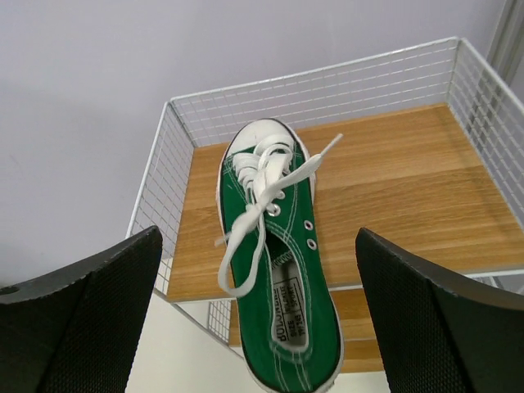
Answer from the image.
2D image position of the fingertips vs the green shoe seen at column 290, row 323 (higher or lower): Higher
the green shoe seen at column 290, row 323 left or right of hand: Right
